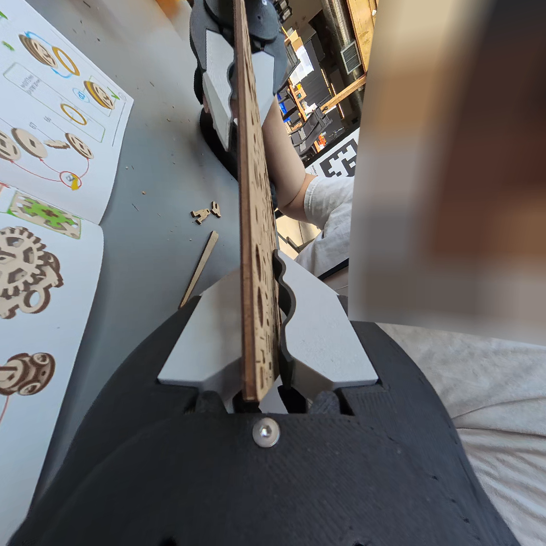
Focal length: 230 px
depth reading for the wooden sheet @ 254,206 (metres) = 0.075
pixel 33,430 z distance from camera (metres) = 0.082
line length pixel 70,341 to the wooden sheet @ 254,206 (metres) = 0.097
pixel 192,123/pixel 70,341 farther from lens = pixel 192,123
farther object (pixel 64,285 | pixel 118,132) = pixel 118,132
nearest pick (pixel 275,373, pixel 247,302) = pixel 247,302
